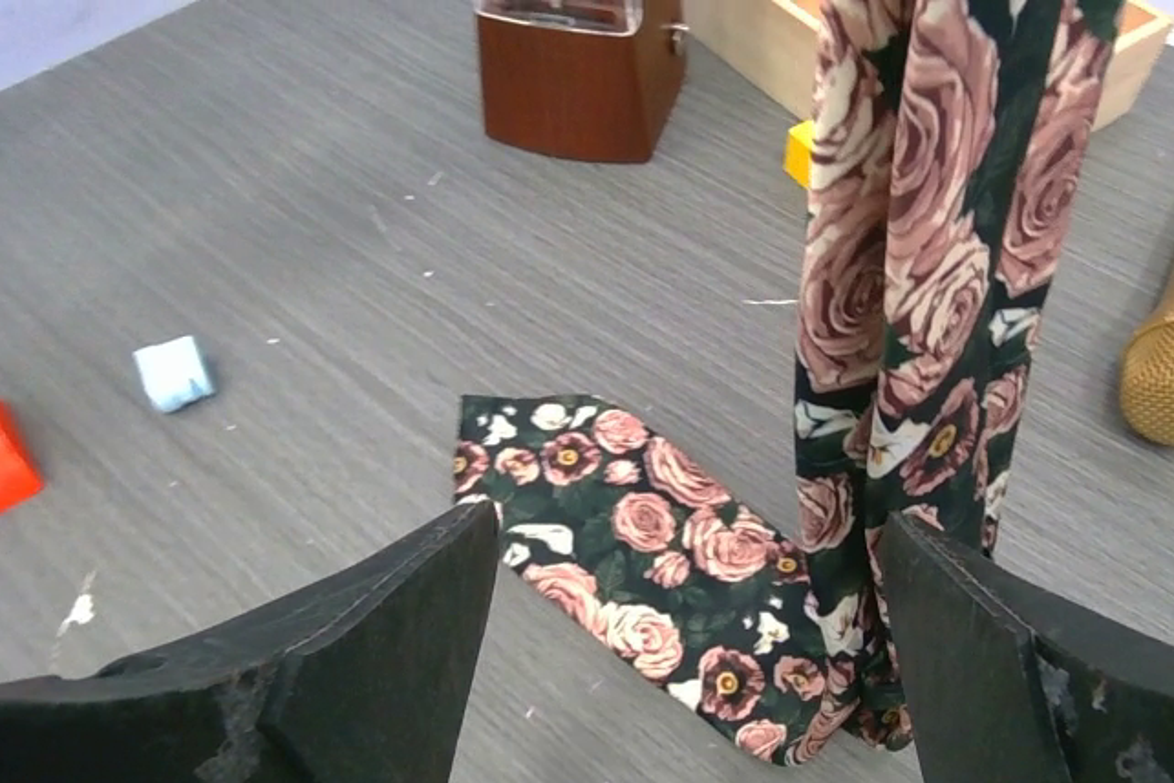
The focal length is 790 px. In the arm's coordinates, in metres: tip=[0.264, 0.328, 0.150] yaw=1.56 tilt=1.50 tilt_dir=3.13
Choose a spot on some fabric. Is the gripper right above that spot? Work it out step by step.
Fabric: at (741, 611)
Spot straight below the gripper: (689, 732)
Offset right in the picture ≈ 0.018 m
Offset up in the picture ≈ 0.041 m
Picture right, in the arm's axes = (cos(yaw), sin(yaw)) = (cos(1.56), sin(1.56)) = (0.011, 1.000)
Picture up, in the arm's axes = (-sin(yaw), cos(yaw)) = (-1.000, 0.011)
Move = offset right × picture right + offset up × picture up = 0.018 × (0.011, 1.000) + 0.041 × (-1.000, 0.011) = (-0.041, 0.018) m
New position = tip + move = (0.264, 0.328) + (-0.041, 0.018) = (0.223, 0.346) m
Length of the move = √((-0.041)² + 0.018²) = 0.045 m
Lined up (within 0.02 m)? 0.045 ≥ 0.02, so no
